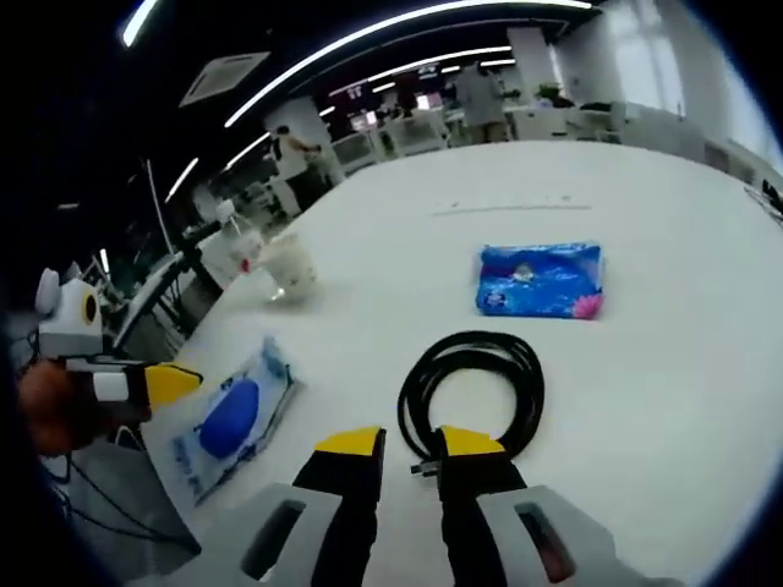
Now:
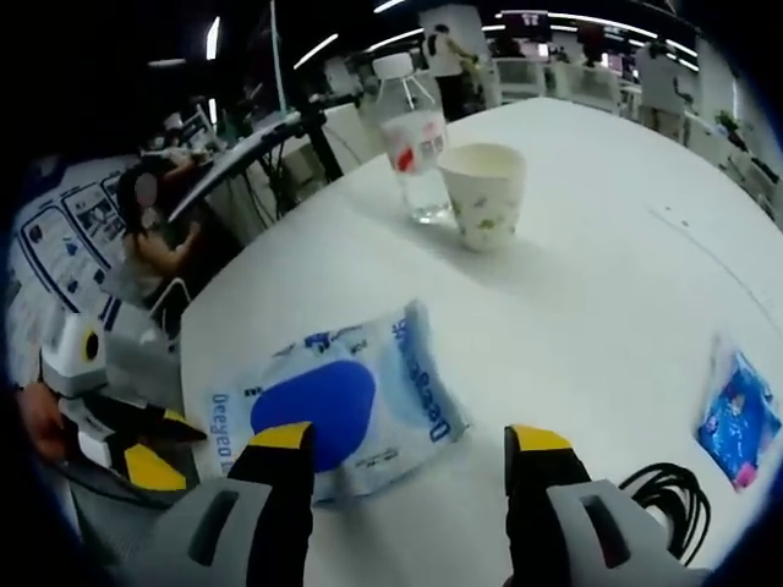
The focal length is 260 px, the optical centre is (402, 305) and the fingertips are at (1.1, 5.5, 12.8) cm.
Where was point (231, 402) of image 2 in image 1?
[186, 439]
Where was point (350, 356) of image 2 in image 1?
[243, 379]
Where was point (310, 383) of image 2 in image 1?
[225, 404]
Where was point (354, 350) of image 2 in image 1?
[244, 375]
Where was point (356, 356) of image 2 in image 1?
[246, 377]
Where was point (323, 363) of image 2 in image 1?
[230, 390]
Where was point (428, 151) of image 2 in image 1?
[255, 254]
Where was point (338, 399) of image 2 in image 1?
[240, 404]
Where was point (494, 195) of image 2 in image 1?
[285, 264]
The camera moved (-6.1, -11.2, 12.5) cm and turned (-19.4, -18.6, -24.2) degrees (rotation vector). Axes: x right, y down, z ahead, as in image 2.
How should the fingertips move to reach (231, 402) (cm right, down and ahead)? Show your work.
Same point in image 1: (186, 439)
Lens distortion: noticeable, but triangulation still works here
Corrected for the turn = (186, 439) rotated by (19.4, 18.6, 24.2) degrees = (297, 269)
Shift in y = 269 - 402 = -133 px
Pixels from centre = 269 - 305 = -36 px
Depth = (focal length * move down - pixels from centre * move ahead) / shift = (260 * (-11.2) - (-36) * 12.5) / (-133) = (-2912 - (-450)) / (-133) = -2462 / (-133) = 18.5 cm
Right of the camera: about -15.4 cm
Down from the camera: about 8.8 cm
From the fingertips = (right, down, depth) - fingertips = (-15.4, 8.8, 18.5) - (1.1, 5.5, 12.8) = (-16.5, 3.3, 5.7) cm
Between the fingers? no
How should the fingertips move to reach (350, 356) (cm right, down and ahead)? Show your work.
Same point in image 1: (243, 379)
Lens distortion: noticeable, but triangulation still works here
Corrected for the turn = (243, 379) rotated by (19.4, 18.6, 24.2) degrees = (345, 241)
Shift in y = 241 - 356 = -115 px
Pixels from centre = 241 - 305 = -64 px
Depth = (focal length * move down - pixels from centre * move ahead) / shift = (260 * (-11.2) - (-64) * 12.5) / (-115) = (-2912 - (-800)) / (-115) = -2112 / (-115) = 18.4 cm
Right of the camera: about -3.8 cm
Down from the camera: about 3.7 cm
From the fingertips = (right, down, depth) - fingertips = (-3.8, 3.7, 18.4) - (1.1, 5.5, 12.8) = (-4.9, -1.8, 5.6) cm
Between the fingers? no
